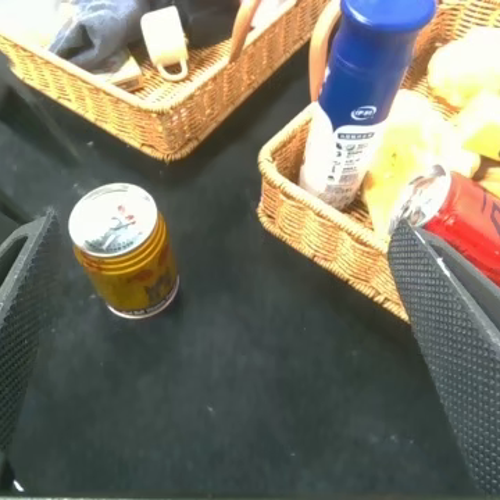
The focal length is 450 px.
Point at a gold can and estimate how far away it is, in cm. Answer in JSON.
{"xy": [121, 250], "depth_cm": 28.6}
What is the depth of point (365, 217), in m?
0.378
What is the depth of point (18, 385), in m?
0.096
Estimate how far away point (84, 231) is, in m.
0.298
